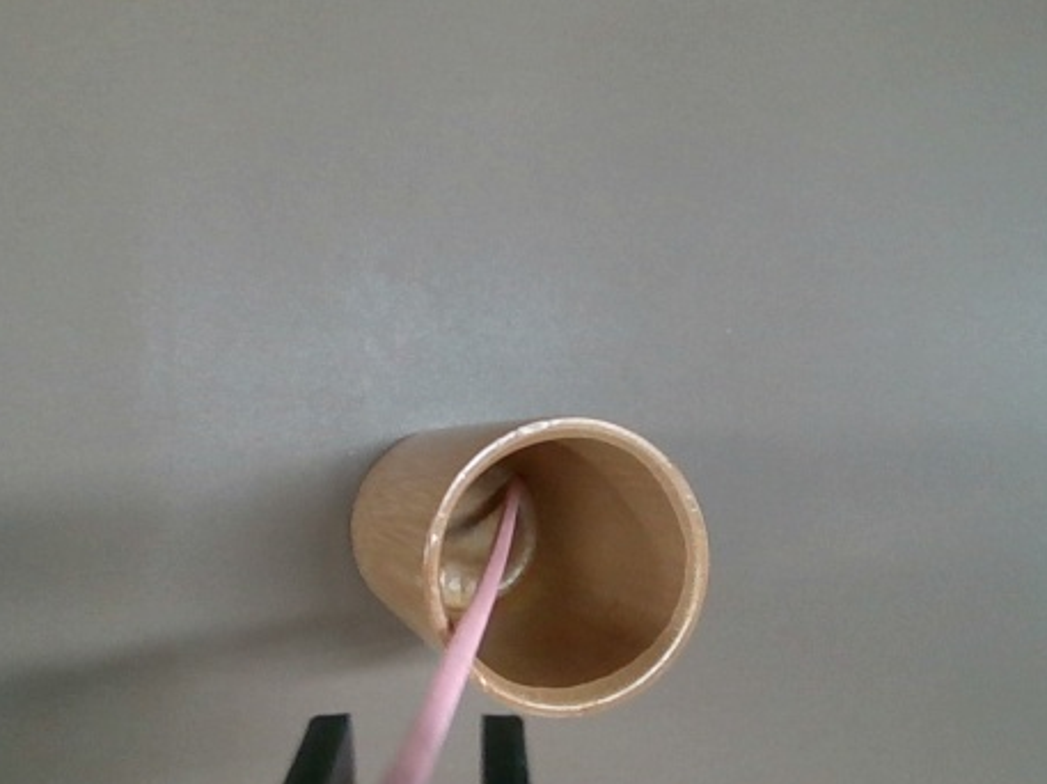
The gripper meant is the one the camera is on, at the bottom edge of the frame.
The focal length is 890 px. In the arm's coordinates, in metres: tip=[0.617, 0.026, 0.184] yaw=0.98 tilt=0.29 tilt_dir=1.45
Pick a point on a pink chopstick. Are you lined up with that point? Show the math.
Pink chopstick: pixel (434, 739)
Going straight down, the gripper lands at: (417, 764)
Offset right in the picture ≈ 0.002 m
Offset up in the picture ≈ 0.005 m
Picture right, in the arm's axes = (cos(yaw), sin(yaw)) = (cos(0.98), sin(0.98)) = (0.557, 0.830)
Picture up, in the arm's axes = (-sin(yaw), cos(yaw)) = (-0.830, 0.557)
Move = offset right × picture right + offset up × picture up = 0.002 × (0.557, 0.830) + 0.005 × (-0.830, 0.557) = (-0.003, 0.004) m
Target = tip + move = (0.617, 0.026) + (-0.003, 0.004) = (0.614, 0.030) m
Distance to move = √((-0.003)² + 0.004²) = 0.005 m
Lined up (within 0.02 m)? 0.005 < 0.02, so yes
